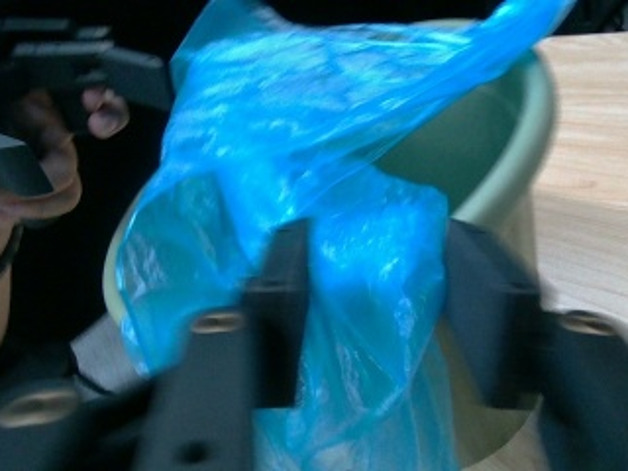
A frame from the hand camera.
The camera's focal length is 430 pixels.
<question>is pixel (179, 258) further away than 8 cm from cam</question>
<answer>Yes</answer>
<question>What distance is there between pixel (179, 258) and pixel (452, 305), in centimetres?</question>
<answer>9.6</answer>
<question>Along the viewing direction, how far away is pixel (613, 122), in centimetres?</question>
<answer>38.7</answer>
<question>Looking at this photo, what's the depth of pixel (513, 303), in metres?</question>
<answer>0.070</answer>
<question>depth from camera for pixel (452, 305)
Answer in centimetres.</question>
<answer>9.0</answer>
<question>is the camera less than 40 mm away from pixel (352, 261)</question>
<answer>No</answer>
